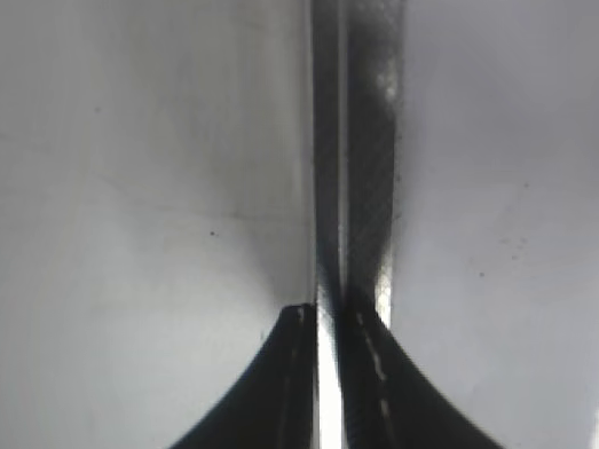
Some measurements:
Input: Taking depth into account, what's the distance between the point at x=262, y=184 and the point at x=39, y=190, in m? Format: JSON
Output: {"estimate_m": 0.043}
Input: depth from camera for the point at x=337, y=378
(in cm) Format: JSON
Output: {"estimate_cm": 13.1}
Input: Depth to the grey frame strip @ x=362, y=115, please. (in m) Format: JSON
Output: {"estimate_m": 0.108}
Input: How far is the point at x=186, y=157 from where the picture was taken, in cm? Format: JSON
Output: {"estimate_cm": 11.0}
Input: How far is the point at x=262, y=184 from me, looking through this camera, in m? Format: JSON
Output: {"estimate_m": 0.114}
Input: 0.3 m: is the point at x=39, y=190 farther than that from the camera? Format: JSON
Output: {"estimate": false}
